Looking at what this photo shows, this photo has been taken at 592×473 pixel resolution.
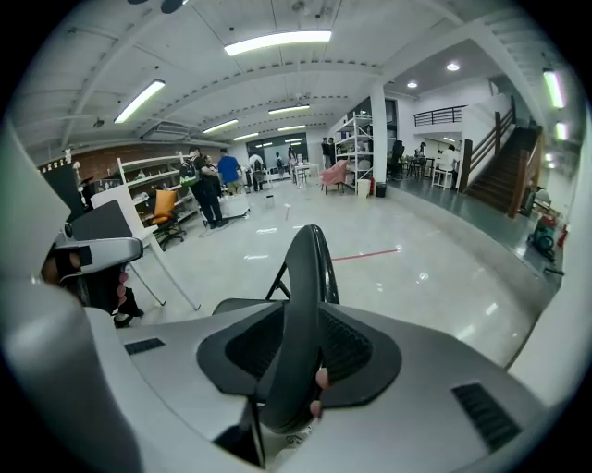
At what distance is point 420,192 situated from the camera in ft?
7.366

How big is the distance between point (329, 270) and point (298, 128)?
6.383m

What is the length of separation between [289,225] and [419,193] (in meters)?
2.629

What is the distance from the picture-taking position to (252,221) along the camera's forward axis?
2.576 m

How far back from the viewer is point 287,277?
1227 millimetres

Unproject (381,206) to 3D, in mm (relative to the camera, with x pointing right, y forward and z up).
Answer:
(1649, 2542, 568)

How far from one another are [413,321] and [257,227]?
229.0 cm

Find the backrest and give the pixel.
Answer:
(305, 267)

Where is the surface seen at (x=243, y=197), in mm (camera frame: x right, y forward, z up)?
(-1243, 2946, 841)

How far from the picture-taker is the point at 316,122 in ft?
16.258

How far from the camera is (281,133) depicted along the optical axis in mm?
4934

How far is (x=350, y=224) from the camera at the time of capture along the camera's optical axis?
202.7 cm

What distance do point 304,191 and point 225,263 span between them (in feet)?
11.108

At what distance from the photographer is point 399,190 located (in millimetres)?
2517

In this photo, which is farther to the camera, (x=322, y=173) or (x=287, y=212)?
(x=322, y=173)

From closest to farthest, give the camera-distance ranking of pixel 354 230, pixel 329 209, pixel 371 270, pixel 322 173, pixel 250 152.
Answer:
pixel 371 270, pixel 354 230, pixel 329 209, pixel 322 173, pixel 250 152

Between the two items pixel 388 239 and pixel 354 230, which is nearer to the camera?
pixel 388 239

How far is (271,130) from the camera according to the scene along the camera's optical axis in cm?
485.9
